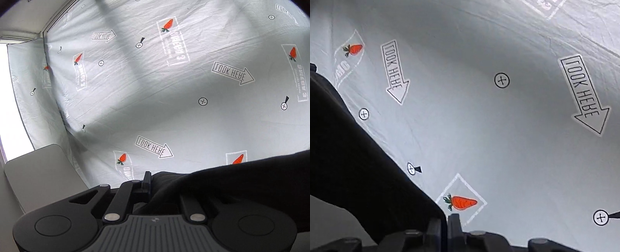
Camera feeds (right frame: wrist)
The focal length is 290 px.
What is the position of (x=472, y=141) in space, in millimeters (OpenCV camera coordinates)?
(15, 30, 552)

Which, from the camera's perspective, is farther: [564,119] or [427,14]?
[427,14]

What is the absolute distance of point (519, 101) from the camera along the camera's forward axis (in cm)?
52.2

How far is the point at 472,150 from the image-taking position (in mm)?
552

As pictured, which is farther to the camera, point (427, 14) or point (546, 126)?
point (427, 14)

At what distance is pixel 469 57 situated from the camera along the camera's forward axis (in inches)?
22.18

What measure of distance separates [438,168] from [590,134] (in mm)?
306

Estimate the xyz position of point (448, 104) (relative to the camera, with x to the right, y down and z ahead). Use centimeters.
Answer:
(-3.2, -4.4, 57.6)

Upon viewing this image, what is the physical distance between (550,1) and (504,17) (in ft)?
0.329

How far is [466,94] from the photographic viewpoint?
561 millimetres

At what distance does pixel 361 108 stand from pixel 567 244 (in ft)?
1.848

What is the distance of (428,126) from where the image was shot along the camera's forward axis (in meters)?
0.595

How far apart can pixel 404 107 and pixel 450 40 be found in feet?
0.584

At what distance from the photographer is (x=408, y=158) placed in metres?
0.625

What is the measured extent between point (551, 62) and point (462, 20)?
0.205m

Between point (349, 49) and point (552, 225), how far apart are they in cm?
65.0

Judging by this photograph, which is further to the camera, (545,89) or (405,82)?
(405,82)

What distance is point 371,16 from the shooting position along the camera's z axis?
0.680 meters

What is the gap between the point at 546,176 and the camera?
0.490 meters

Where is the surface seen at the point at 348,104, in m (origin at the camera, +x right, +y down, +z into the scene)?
(-0.305, -0.061, 0.712)

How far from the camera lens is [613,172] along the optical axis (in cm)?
44.3
